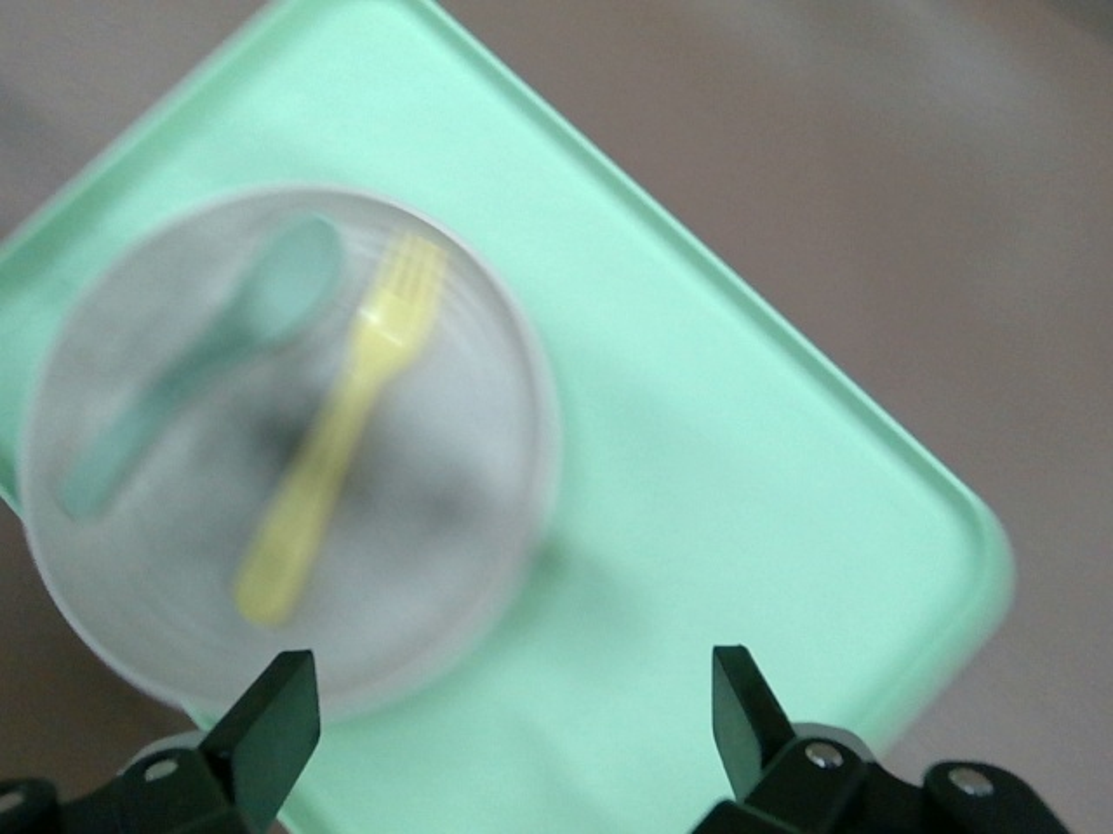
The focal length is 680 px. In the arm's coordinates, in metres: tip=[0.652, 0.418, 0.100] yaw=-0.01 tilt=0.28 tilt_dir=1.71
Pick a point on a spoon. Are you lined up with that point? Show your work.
Spoon: at (291, 277)
Spot straight below the gripper: (541, 614)
Error right in the image: about -0.096 m
Error up in the image: about 0.131 m
Image right, in the arm's axes = (cos(yaw), sin(yaw)) = (cos(-0.01), sin(-0.01)) = (1.000, -0.010)
Image up, in the arm's axes = (-sin(yaw), cos(yaw)) = (0.010, 1.000)
Move = error right * image right + error up * image up = -0.096 * (1.000, -0.010) + 0.131 * (0.010, 1.000) = (-0.095, 0.132) m
New position = tip + move = (0.652, 0.418) + (-0.095, 0.132) = (0.557, 0.550) m
Distance to move = sqrt((-0.095)^2 + 0.132^2) = 0.163 m
Lined up (within 0.02 m)? 0.163 >= 0.02, so no
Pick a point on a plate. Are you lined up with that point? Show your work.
Plate: at (442, 508)
Spot straight below the gripper: (541, 614)
Error right in the image: about -0.038 m
Error up in the image: about 0.041 m
Image right, in the arm's axes = (cos(yaw), sin(yaw)) = (cos(-0.01), sin(-0.01)) = (1.000, -0.010)
Image up, in the arm's axes = (-sin(yaw), cos(yaw)) = (0.010, 1.000)
Move = error right * image right + error up * image up = -0.038 * (1.000, -0.010) + 0.041 * (0.010, 1.000) = (-0.038, 0.041) m
New position = tip + move = (0.652, 0.418) + (-0.038, 0.041) = (0.614, 0.459) m
Distance to move = sqrt((-0.038)^2 + 0.041^2) = 0.056 m
Lined up (within 0.02 m)? 0.056 >= 0.02, so no
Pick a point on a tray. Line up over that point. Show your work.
Tray: at (743, 503)
Spot straight below the gripper: (541, 614)
Error right in the image: about 0.079 m
Error up in the image: about 0.041 m
Image right, in the arm's axes = (cos(yaw), sin(yaw)) = (cos(-0.01), sin(-0.01)) = (1.000, -0.010)
Image up, in the arm's axes = (-sin(yaw), cos(yaw)) = (0.010, 1.000)
Move = error right * image right + error up * image up = 0.079 * (1.000, -0.010) + 0.041 * (0.010, 1.000) = (0.079, 0.040) m
New position = tip + move = (0.652, 0.418) + (0.079, 0.040) = (0.731, 0.458) m
Distance to move = sqrt(0.079^2 + 0.040^2) = 0.089 m
Lined up before the move (within 0.02 m)? 0.089 >= 0.02, so no
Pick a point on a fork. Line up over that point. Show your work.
Fork: at (395, 317)
Spot straight below the gripper: (541, 614)
Error right in the image: about -0.057 m
Error up in the image: about 0.116 m
Image right, in the arm's axes = (cos(yaw), sin(yaw)) = (cos(-0.01), sin(-0.01)) = (1.000, -0.010)
Image up, in the arm's axes = (-sin(yaw), cos(yaw)) = (0.010, 1.000)
Move = error right * image right + error up * image up = -0.057 * (1.000, -0.010) + 0.116 * (0.010, 1.000) = (-0.056, 0.117) m
New position = tip + move = (0.652, 0.418) + (-0.056, 0.117) = (0.596, 0.535) m
Distance to move = sqrt((-0.056)^2 + 0.117^2) = 0.130 m
Lined up before the move (within 0.02 m)? 0.130 >= 0.02, so no
